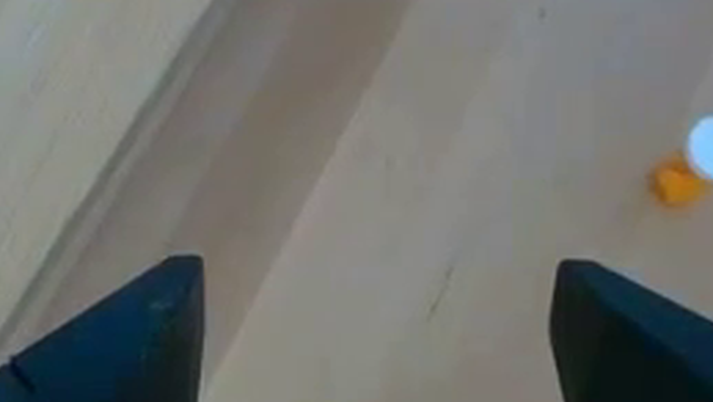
the point at (364, 94) camera range	436 mm
depth at the orange bottle located at (700, 161)	365 mm
the point at (139, 17) camera distance	287 mm
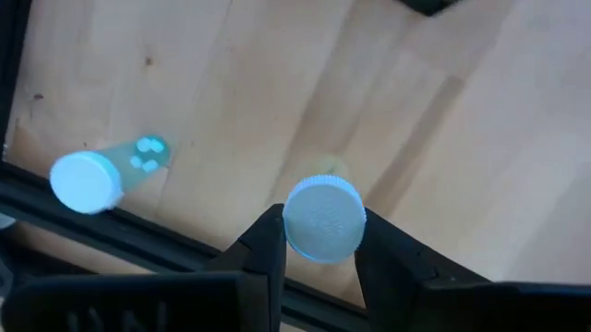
the white-capped medicine bottle located at (323, 219) camera range	88 mm
depth at the point at (413, 222)	194 mm
the pale green bottle located at (92, 180) camera distance	124 mm
